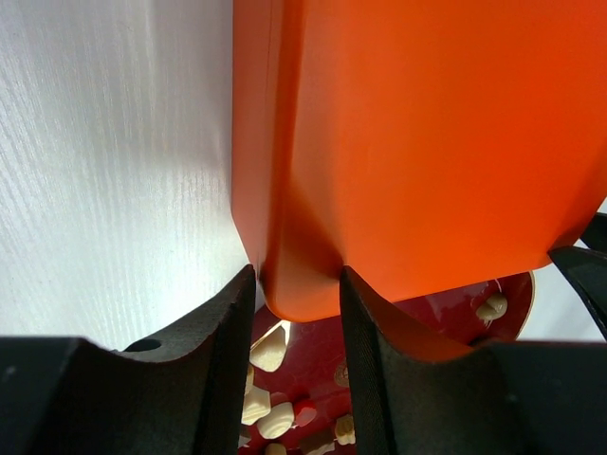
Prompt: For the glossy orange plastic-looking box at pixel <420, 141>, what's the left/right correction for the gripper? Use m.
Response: right 0.041

